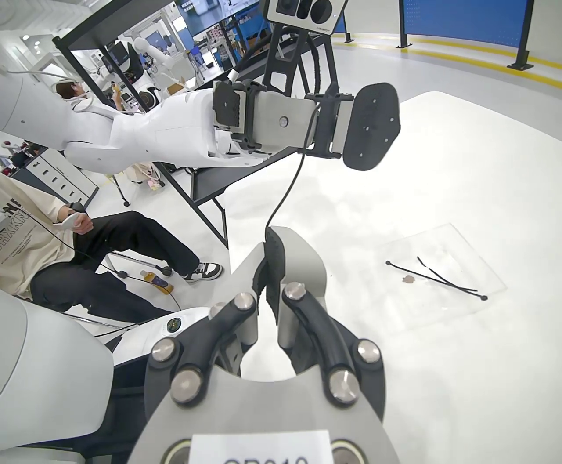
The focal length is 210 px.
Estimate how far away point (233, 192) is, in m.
0.535
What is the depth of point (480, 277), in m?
0.232
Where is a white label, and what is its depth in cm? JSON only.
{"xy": [291, 447], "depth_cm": 5.1}
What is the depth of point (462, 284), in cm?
23.5
